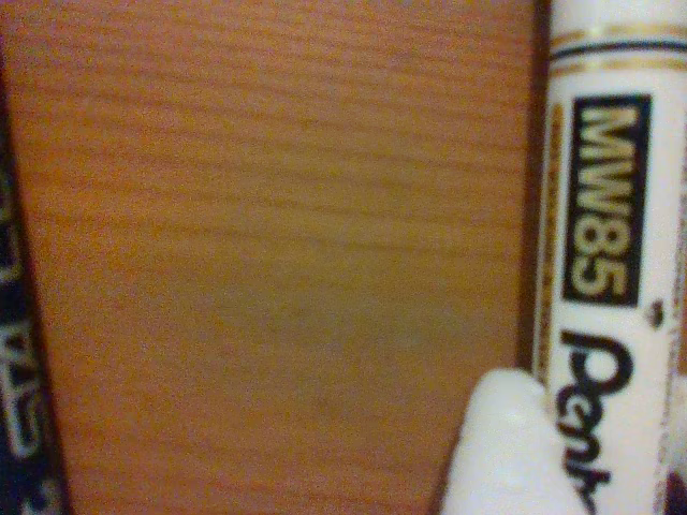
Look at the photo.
### Where along the depth axis is point (428,60), counting from the camera?
Roughly 7.5 centimetres

### From where this photo was taken, how far away is point (321,292)?
Roughly 8.3 centimetres

### Taking depth into account, what's the distance between point (444,290) and point (463,120)?
Roughly 5.1 centimetres

### Is point (437,106) in excess of 10 centimetres from the lens? Return a boolean.
False

### For this image, determine the depth of point (444,290).
Roughly 8.3 centimetres

